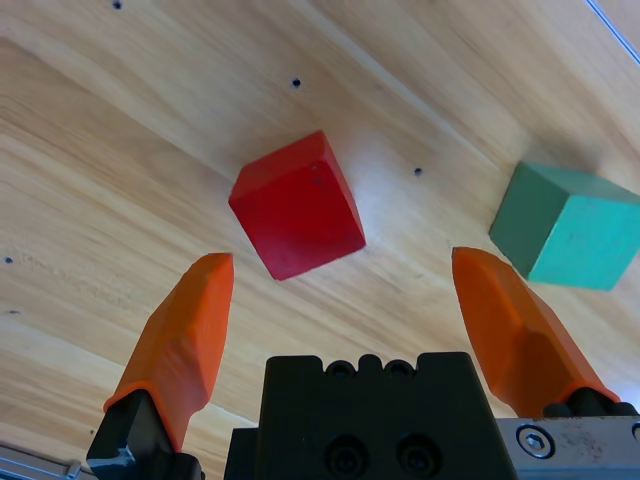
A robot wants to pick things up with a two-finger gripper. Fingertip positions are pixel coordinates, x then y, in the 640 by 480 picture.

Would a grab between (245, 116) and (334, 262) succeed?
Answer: Yes

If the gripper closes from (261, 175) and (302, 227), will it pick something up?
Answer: No

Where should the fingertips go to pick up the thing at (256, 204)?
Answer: [[236, 222], [367, 165]]

